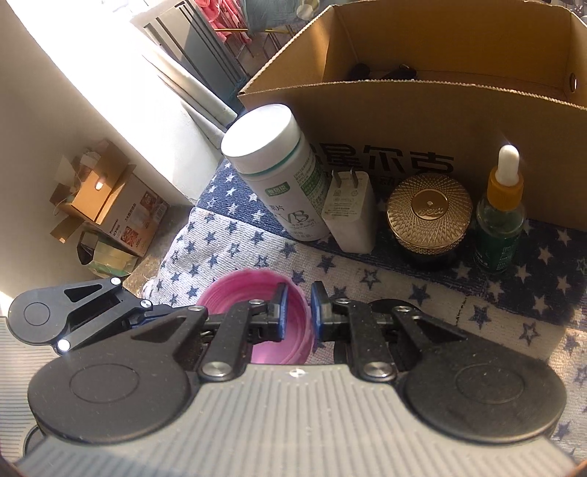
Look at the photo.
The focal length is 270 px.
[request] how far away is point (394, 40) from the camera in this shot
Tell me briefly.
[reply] The depth is 30cm.
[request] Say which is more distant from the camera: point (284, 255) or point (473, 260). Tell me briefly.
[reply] Point (284, 255) is further away.
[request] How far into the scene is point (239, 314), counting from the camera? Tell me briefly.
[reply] Maybe 9cm.
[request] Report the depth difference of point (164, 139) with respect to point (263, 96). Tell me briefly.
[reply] Point (164, 139) is farther by 83cm.
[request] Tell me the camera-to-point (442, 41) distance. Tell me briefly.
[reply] Approximately 26cm.
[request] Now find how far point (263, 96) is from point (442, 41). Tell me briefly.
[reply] Best guess: 27cm.
